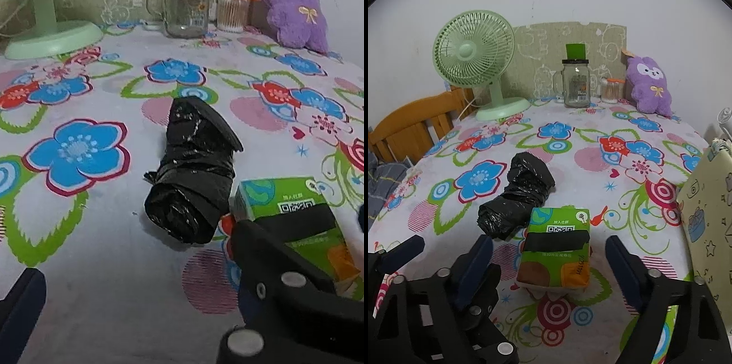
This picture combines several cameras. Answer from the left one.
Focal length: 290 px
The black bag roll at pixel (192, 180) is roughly 5 centimeters across.
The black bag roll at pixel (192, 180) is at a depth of 15 centimeters.
